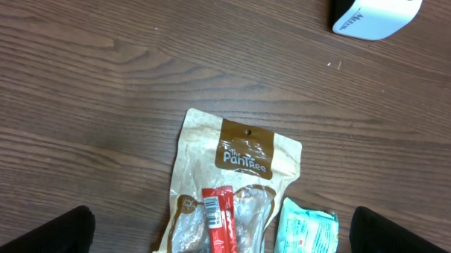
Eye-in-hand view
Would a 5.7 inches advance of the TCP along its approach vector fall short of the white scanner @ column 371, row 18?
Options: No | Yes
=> Yes
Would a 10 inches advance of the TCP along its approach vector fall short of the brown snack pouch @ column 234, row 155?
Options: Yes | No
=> No
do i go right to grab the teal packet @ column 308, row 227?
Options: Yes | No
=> Yes
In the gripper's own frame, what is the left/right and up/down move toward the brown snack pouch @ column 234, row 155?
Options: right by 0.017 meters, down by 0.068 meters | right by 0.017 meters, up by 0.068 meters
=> right by 0.017 meters, down by 0.068 meters
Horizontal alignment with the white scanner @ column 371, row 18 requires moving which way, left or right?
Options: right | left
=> right
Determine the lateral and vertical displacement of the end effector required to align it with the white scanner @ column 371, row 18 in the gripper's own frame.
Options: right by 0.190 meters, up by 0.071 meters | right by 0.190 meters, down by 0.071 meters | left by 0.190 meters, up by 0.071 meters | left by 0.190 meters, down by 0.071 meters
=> right by 0.190 meters, up by 0.071 meters
